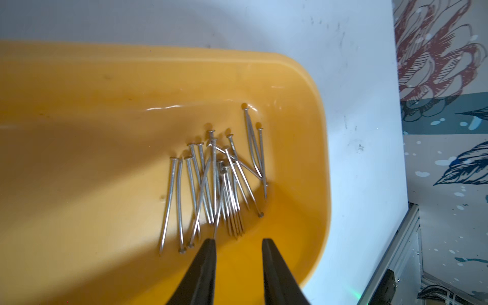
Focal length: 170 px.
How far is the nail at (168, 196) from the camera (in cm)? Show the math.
True span: about 7.1 cm
Opposite edges: (162, 249), (174, 157)
Apparent span = sqrt((174 - 162)^2 + (249 - 157)^2) = 93 px
Depth = focal length * true span / apparent span = 170 * 7.1 / 93 = 13.0 cm
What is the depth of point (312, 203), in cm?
15.4
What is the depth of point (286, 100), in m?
0.146
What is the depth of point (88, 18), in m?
0.109
